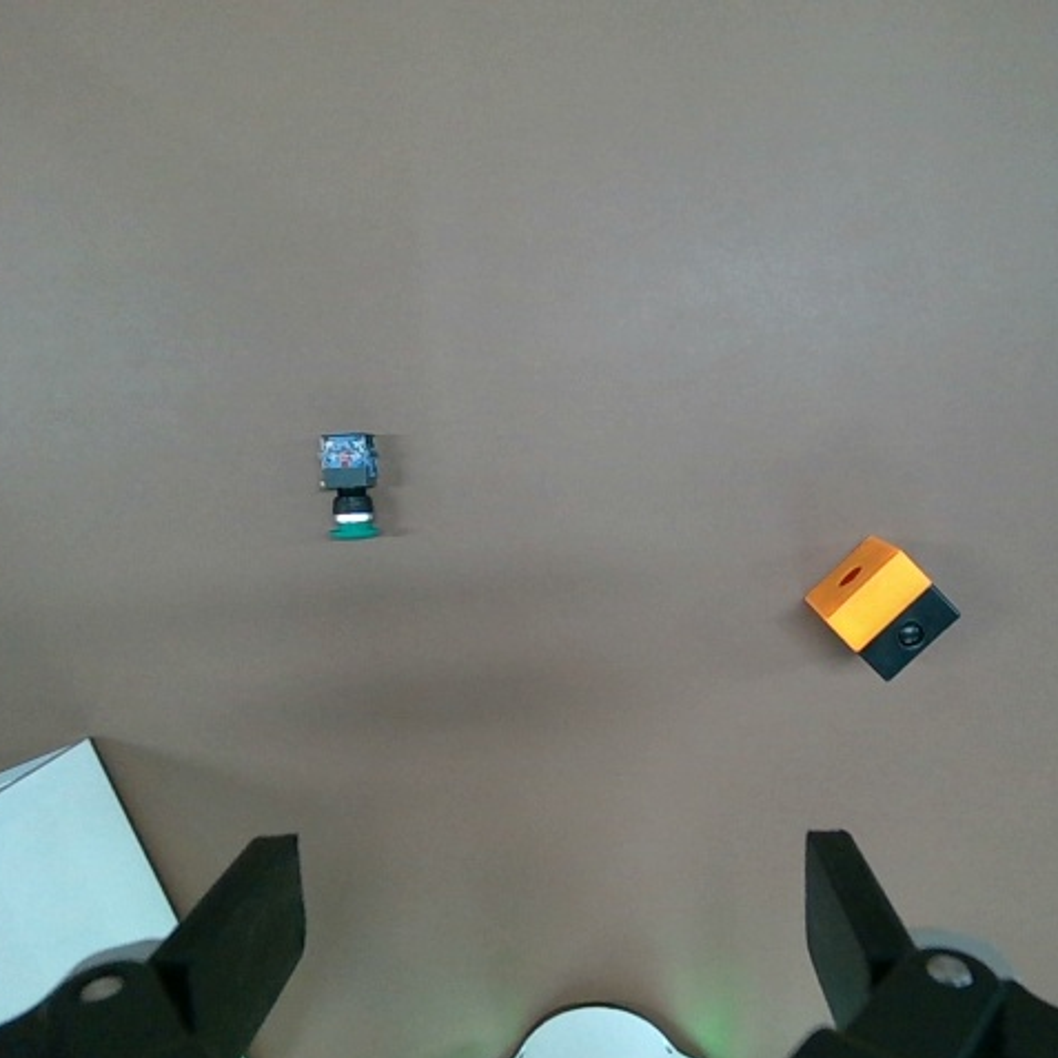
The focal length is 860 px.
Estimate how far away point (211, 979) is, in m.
0.12
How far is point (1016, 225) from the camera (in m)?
0.63
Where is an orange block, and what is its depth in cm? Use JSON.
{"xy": [875, 582], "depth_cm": 59.6}
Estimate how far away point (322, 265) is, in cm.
64.0
